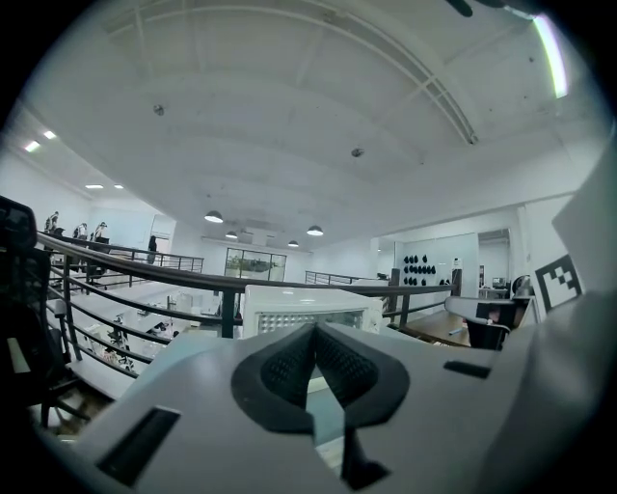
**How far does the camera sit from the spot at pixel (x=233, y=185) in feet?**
11.9 ft

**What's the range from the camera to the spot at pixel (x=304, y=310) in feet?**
1.1 ft

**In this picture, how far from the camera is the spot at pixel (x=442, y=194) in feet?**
6.8 ft

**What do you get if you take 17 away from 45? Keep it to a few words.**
28

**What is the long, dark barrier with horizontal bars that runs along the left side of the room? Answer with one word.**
Railing

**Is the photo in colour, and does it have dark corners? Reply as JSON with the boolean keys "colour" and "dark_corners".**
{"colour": true, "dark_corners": true}

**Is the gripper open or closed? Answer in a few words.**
Partly open, with the tips together at the far end

